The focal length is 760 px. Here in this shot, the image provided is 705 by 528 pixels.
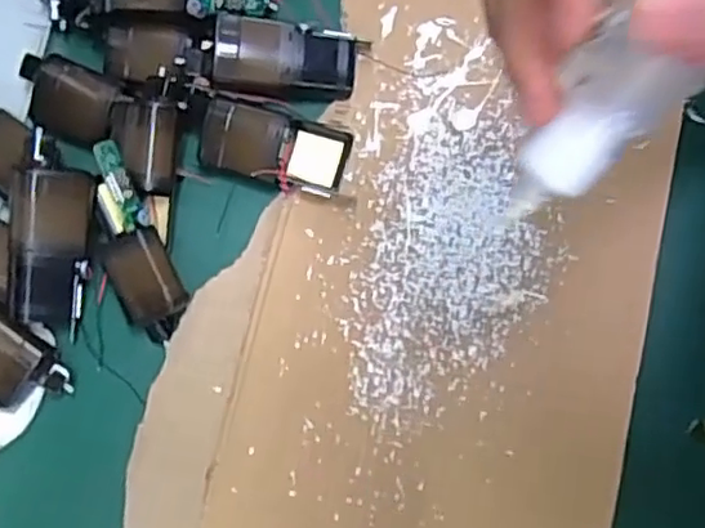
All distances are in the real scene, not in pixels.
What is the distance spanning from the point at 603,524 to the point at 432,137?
0.216 meters

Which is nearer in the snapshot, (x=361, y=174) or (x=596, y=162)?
(x=596, y=162)

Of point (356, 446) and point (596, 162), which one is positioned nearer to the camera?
point (596, 162)

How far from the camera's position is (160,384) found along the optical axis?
379mm

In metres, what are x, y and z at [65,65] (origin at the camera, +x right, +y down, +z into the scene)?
(-0.151, -0.105, 0.397)

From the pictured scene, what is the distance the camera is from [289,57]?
40.5cm

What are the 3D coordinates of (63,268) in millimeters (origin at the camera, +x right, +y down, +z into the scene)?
(-142, 2, 370)

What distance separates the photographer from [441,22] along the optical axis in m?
0.425

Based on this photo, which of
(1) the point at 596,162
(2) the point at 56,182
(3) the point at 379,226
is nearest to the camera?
(1) the point at 596,162

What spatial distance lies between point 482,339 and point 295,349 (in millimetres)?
96

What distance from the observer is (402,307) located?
0.397 metres

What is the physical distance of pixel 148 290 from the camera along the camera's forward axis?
365 millimetres

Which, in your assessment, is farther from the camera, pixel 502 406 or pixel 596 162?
pixel 502 406

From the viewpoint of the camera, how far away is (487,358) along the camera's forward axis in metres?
0.394

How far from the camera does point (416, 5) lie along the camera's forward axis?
0.428m

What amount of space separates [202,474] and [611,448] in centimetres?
20.5

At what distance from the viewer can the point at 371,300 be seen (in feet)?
1.303

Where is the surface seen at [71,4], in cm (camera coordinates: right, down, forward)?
(-15.2, -14.0, 40.6)

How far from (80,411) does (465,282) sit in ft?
0.682

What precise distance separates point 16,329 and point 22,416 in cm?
4.5

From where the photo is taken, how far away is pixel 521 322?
39.6 centimetres

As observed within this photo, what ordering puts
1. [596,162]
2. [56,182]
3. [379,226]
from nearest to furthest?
[596,162] < [56,182] < [379,226]

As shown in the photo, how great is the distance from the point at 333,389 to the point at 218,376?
0.059 m
